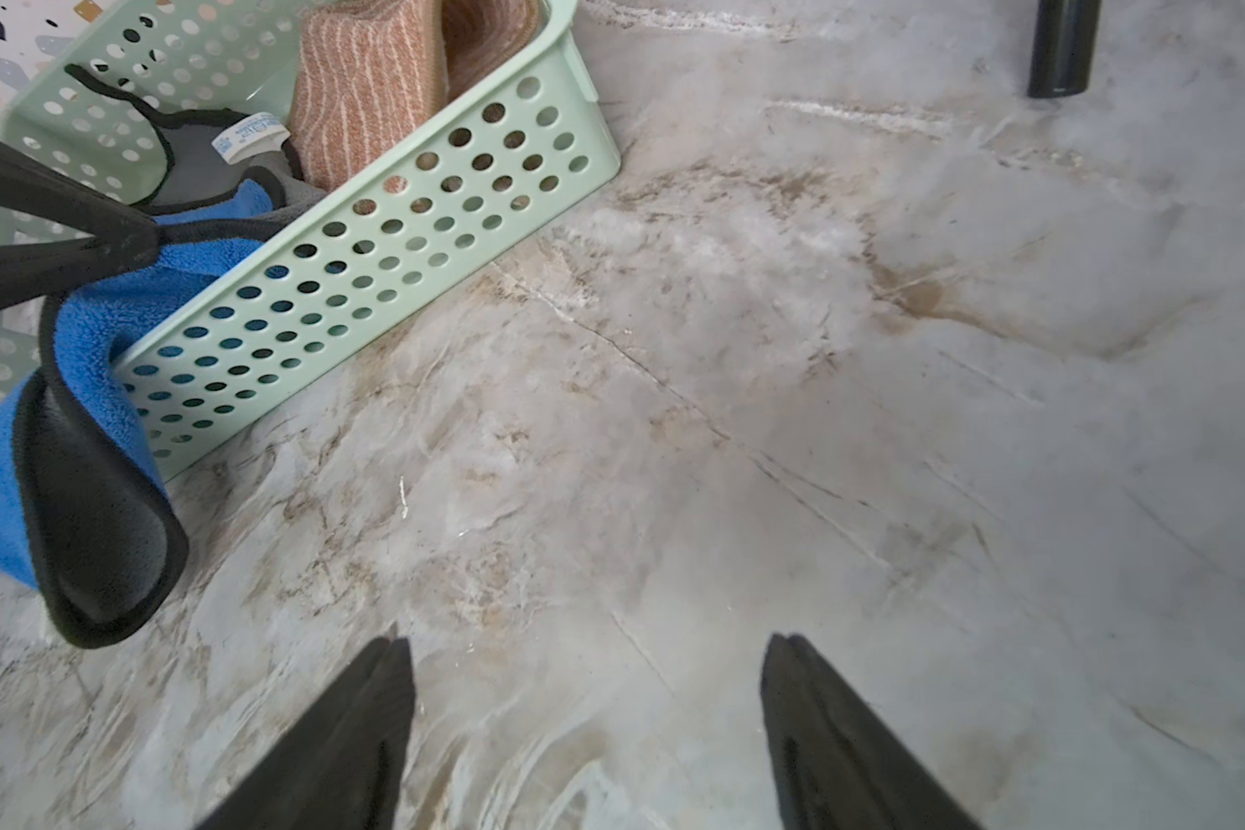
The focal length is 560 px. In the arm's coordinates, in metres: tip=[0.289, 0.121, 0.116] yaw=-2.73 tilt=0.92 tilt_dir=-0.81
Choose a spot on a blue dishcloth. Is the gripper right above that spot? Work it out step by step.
Blue dishcloth: pixel (95, 329)
Spot straight below the gripper: (722, 629)
Gap right in the image ≈ -0.215 m
Gap up in the image ≈ 0.096 m
Image right, in the arm's axes = (cos(yaw), sin(yaw)) = (cos(-2.73), sin(-2.73)) = (-0.916, -0.400)
Image up, in the arm's axes = (-sin(yaw), cos(yaw)) = (0.400, -0.916)
Move = gap right * image right + gap up * image up = -0.215 * (-0.916, -0.400) + 0.096 * (0.400, -0.916) = (0.235, -0.002) m
New position = tip + move = (0.289, 0.121) + (0.235, -0.002) = (0.524, 0.119) m
Distance to move = sqrt(0.235^2 + (-0.002)^2) = 0.235 m
Lined up (within 0.02 m)? 0.235 >= 0.02, so no
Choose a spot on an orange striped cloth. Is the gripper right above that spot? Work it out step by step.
Orange striped cloth: pixel (371, 70)
Spot straight below the gripper: (722, 629)
Gap right in the image ≈ -0.157 m
Gap up in the image ≈ 0.248 m
Image right, in the arm's axes = (cos(yaw), sin(yaw)) = (cos(-2.73), sin(-2.73)) = (-0.916, -0.400)
Image up, in the arm's axes = (-sin(yaw), cos(yaw)) = (0.400, -0.916)
Move = gap right * image right + gap up * image up = -0.157 * (-0.916, -0.400) + 0.248 * (0.400, -0.916) = (0.243, -0.164) m
New position = tip + move = (0.289, 0.121) + (0.243, -0.164) = (0.532, -0.043) m
Distance to move = sqrt(0.243^2 + (-0.164)^2) = 0.293 m
Lined up (within 0.02 m)? 0.293 >= 0.02, so no
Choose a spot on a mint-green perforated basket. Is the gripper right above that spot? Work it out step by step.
Mint-green perforated basket: pixel (407, 234)
Spot straight below the gripper: (722, 629)
Gap right in the image ≈ -0.106 m
Gap up in the image ≈ 0.134 m
Image right, in the arm's axes = (cos(yaw), sin(yaw)) = (cos(-2.73), sin(-2.73)) = (-0.916, -0.400)
Image up, in the arm's axes = (-sin(yaw), cos(yaw)) = (0.400, -0.916)
Move = gap right * image right + gap up * image up = -0.106 * (-0.916, -0.400) + 0.134 * (0.400, -0.916) = (0.151, -0.080) m
New position = tip + move = (0.289, 0.121) + (0.151, -0.080) = (0.440, 0.041) m
Distance to move = sqrt(0.151^2 + (-0.080)^2) = 0.171 m
Lined up (within 0.02 m)? 0.171 >= 0.02, so no
